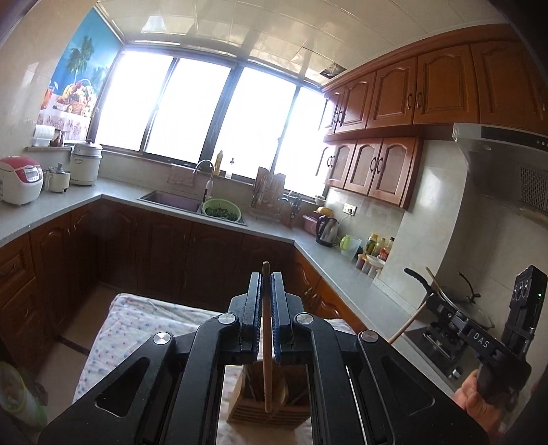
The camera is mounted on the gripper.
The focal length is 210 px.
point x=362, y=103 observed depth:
1.23 m
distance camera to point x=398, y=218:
1.25 m
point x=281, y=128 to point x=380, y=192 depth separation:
0.88 m
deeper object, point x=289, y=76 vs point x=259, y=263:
point x=289, y=76
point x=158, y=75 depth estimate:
1.56 m
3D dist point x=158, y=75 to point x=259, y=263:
2.08 m
